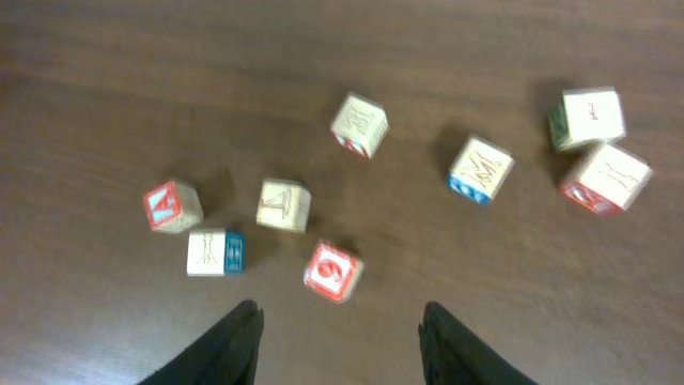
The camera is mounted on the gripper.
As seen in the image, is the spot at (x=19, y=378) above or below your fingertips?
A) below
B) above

A) below

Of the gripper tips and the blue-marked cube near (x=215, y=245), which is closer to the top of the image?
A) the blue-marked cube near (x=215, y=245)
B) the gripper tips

A) the blue-marked cube near (x=215, y=245)

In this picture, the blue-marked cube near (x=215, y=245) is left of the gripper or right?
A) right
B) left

B) left

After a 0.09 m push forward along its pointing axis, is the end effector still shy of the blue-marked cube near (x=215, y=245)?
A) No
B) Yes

B) Yes

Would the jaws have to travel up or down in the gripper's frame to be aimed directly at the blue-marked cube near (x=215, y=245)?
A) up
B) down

B) down

